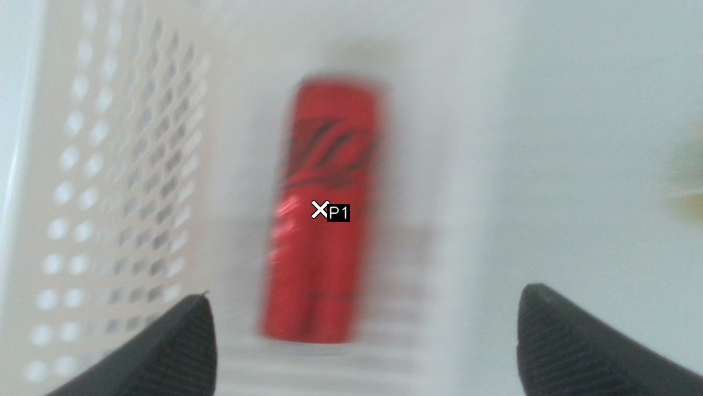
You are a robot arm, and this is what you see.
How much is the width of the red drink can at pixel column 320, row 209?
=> around 0.047 m
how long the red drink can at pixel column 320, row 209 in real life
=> around 0.134 m
